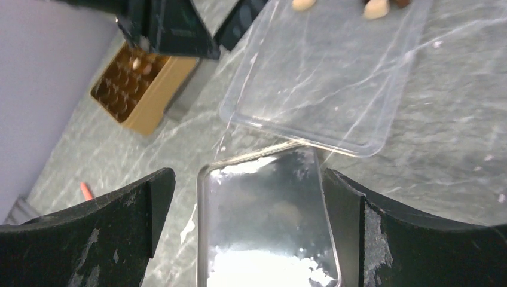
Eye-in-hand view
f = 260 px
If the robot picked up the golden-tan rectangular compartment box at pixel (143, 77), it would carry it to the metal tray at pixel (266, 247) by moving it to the right in the frame.
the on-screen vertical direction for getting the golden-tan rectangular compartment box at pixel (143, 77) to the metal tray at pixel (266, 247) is down
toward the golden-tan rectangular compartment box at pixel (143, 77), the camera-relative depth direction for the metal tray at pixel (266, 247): farther
